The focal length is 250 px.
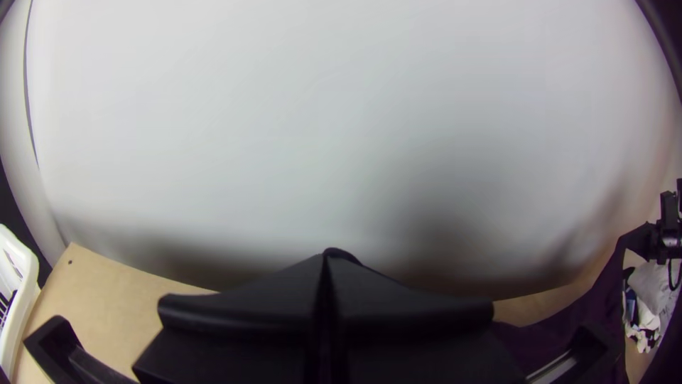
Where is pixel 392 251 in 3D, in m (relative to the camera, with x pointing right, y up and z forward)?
(0.095, -0.076, 0.325)

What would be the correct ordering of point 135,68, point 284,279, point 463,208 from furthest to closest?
point 463,208 > point 135,68 > point 284,279

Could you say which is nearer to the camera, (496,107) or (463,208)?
(496,107)

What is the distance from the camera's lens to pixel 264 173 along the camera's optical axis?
260 millimetres

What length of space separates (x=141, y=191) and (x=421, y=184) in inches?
14.53

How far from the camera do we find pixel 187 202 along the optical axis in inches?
11.11

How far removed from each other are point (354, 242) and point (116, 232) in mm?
412

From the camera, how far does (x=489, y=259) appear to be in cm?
35.0

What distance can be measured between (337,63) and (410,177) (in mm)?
145

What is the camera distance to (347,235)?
308 mm

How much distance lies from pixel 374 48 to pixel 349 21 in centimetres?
3.4

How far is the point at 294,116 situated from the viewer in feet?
0.74

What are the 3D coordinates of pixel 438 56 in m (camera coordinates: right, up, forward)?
(0.109, 0.133, 0.187)

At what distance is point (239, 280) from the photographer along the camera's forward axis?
0.36 m

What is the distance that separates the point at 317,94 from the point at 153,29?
197mm

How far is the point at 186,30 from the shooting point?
0.17 m

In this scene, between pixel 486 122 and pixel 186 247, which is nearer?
pixel 486 122

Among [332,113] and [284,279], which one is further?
[332,113]

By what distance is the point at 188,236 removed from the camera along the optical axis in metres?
0.31

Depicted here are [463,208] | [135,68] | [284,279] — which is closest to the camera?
[284,279]

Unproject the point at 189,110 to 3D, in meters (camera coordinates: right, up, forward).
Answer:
(-0.141, 0.091, 0.218)

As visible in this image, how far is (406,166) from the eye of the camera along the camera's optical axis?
0.25 metres

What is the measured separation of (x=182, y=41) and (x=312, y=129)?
0.17 m
